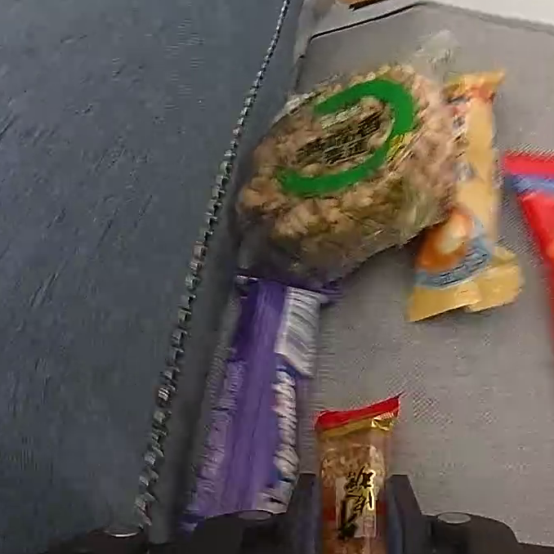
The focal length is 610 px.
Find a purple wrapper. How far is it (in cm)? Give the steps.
Position in the image: (249, 451)
Endpoints: (216, 400), (297, 420)
Span in pixels = sqrt((297 - 216)^2 + (420 - 400)^2) = 83 px
Actual span: about 2.5 cm
Depth = focal length * actual span / span in pixels = 610 * 2.5 / 83 = 18.4 cm
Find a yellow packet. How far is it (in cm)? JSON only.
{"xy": [462, 270], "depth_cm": 20.2}
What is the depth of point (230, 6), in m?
0.185
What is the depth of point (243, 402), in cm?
17.7
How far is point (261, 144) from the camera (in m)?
0.235
